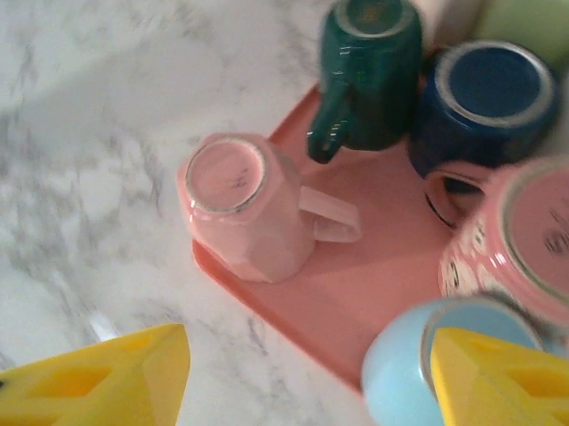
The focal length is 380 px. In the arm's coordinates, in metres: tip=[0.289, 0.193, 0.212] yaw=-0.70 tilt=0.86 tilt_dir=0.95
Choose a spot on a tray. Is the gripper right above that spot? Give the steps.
Tray: at (342, 287)
Spot straight below the gripper: (334, 361)
Error right in the picture: about 0.007 m
Error up in the picture: about 0.052 m
Picture right, in the arm's axes = (cos(yaw), sin(yaw)) = (cos(-0.70), sin(-0.70)) = (0.765, -0.644)
Picture up, in the arm's axes = (-sin(yaw), cos(yaw)) = (0.644, 0.765)
Move = error right * picture right + error up * picture up = 0.007 * (0.765, -0.644) + 0.052 * (0.644, 0.765) = (0.039, 0.035) m
New position = tip + move = (0.289, 0.193) + (0.039, 0.035) = (0.328, 0.228) m
Length of the move = sqrt(0.039^2 + 0.035^2) = 0.052 m
Lined up (within 0.02 m)? 0.052 >= 0.02, so no
